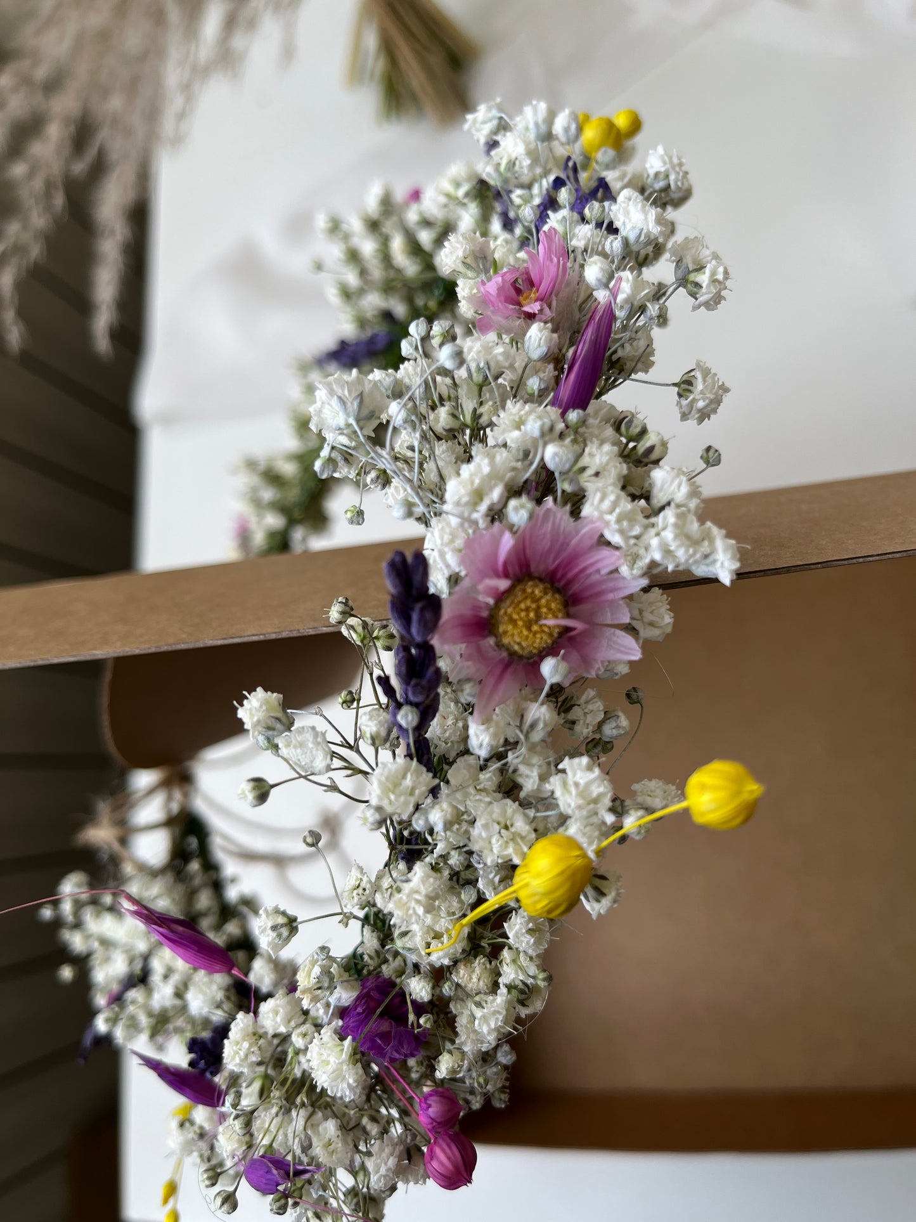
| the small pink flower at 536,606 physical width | 3 centimeters. |
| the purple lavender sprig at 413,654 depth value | 19 centimeters. |
